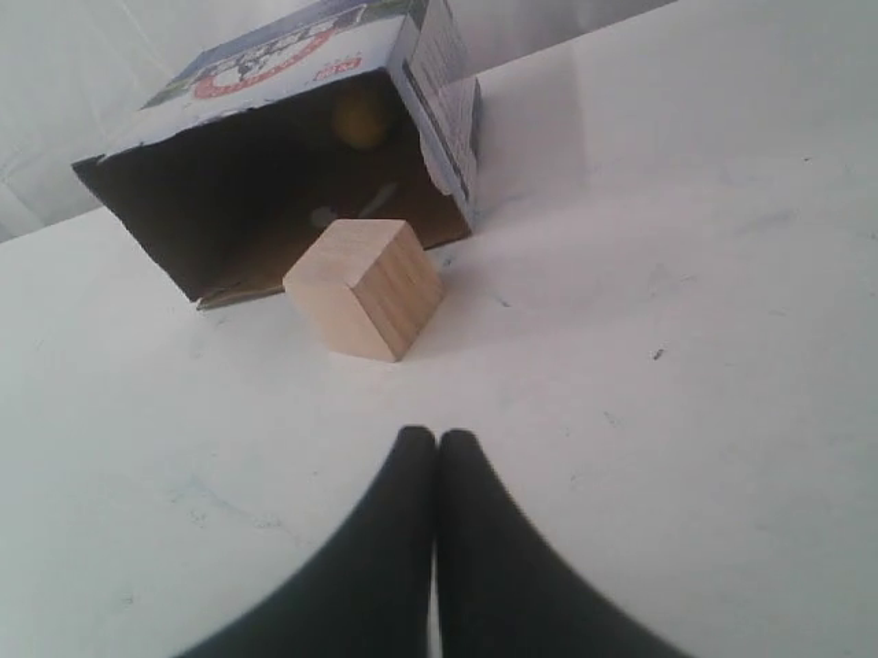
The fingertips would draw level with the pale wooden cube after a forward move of 249 millimeters.
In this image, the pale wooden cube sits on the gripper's left.
